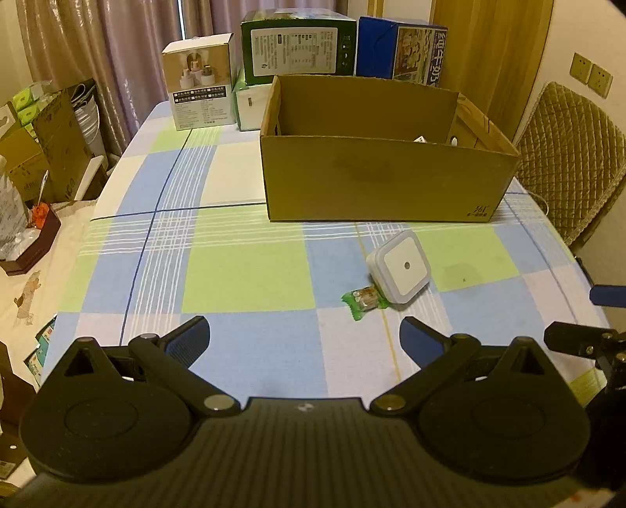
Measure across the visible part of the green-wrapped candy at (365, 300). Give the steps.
True size: about 3.6 cm
Edge pixels: (349, 308), (380, 294)
Apparent size = sqrt((380 - 349)^2 + (308 - 294)^2) = 34 px
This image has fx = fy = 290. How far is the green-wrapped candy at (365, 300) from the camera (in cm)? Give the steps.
Depth = focal length * true size / apparent size = 290 * 3.6 / 34 = 30.7 cm
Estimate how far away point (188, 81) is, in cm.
45.7
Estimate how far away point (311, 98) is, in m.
0.443
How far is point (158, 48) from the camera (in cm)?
104.3
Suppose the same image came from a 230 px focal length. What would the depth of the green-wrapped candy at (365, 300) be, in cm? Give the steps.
Depth = focal length * true size / apparent size = 230 * 3.6 / 34 = 24.4 cm
